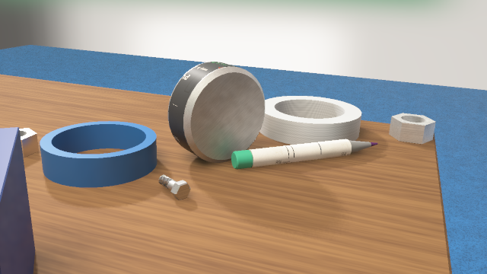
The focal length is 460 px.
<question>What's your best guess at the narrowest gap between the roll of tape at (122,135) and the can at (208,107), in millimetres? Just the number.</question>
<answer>13</answer>
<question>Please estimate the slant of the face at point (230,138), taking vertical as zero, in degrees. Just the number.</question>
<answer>0</answer>
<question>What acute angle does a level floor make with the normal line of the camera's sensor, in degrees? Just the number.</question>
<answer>19</answer>
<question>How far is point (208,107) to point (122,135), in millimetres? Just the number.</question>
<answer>99</answer>
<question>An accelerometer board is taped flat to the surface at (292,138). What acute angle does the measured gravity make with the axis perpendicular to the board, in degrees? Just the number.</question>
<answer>90</answer>
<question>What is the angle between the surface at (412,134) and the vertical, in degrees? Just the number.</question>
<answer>0</answer>
